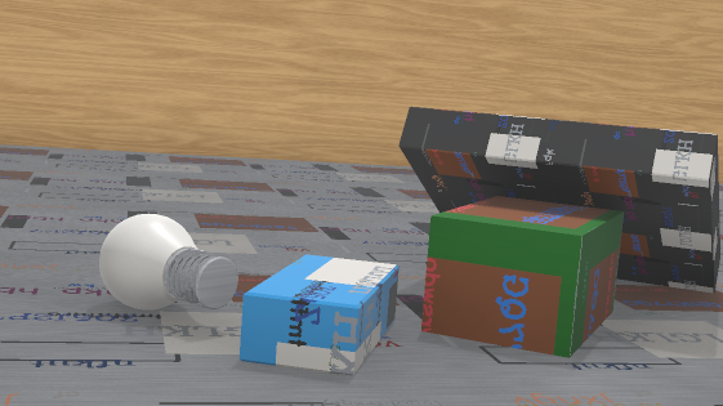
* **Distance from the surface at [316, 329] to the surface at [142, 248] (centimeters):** 7.3
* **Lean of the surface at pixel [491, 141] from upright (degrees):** 30
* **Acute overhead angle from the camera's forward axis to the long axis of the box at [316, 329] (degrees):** 11
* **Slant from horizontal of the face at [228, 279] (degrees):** 90
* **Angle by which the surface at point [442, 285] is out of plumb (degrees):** 0
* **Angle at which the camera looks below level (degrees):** 7
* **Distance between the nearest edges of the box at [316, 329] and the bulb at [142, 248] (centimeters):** 1.2
